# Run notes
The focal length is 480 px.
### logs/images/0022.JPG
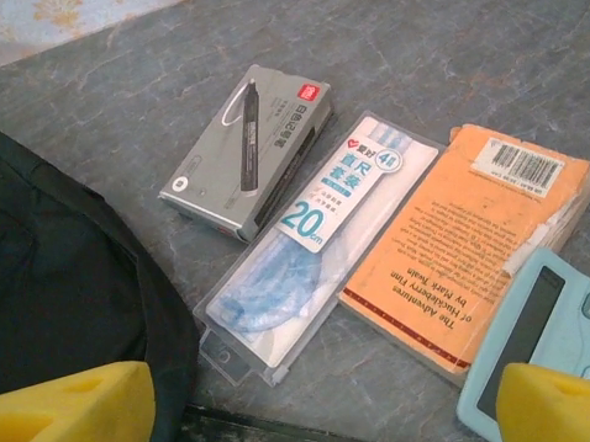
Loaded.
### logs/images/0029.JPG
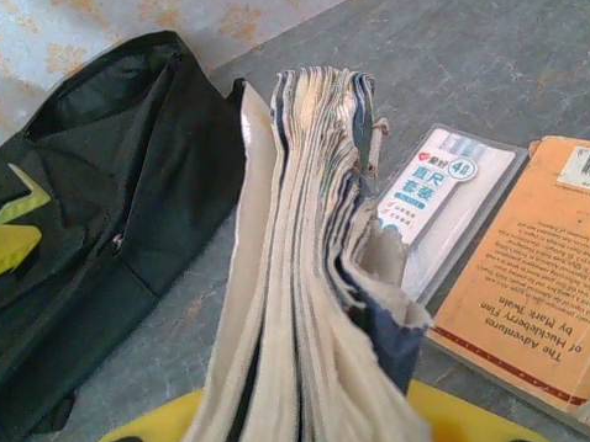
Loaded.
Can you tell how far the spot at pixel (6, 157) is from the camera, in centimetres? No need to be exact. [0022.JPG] 38
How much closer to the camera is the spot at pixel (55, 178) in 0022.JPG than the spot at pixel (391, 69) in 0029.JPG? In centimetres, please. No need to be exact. 11
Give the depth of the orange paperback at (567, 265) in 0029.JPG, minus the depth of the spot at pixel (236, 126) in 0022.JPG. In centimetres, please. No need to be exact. -13
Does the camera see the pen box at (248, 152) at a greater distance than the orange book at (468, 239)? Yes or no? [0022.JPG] Yes.
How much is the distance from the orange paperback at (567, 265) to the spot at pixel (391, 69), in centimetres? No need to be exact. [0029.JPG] 28
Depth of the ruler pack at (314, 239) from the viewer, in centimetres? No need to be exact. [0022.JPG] 37
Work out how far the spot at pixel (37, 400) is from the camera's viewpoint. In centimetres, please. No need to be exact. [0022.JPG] 8
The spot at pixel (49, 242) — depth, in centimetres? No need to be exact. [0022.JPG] 38
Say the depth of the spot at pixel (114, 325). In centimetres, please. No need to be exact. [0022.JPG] 35
